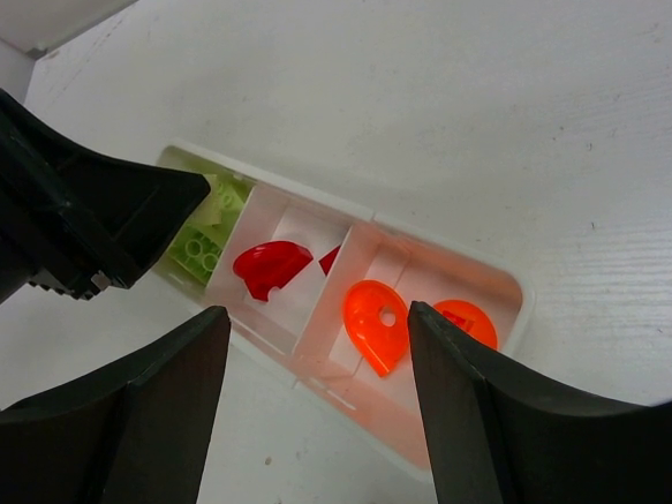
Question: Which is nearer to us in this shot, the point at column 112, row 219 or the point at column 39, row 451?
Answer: the point at column 39, row 451

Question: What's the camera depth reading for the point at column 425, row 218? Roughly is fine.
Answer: approx. 11 in

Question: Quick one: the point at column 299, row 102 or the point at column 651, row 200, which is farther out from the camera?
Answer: the point at column 299, row 102

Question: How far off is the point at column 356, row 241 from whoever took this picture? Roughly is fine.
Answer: approx. 10 in

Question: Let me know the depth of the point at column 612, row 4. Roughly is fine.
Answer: approx. 10 in

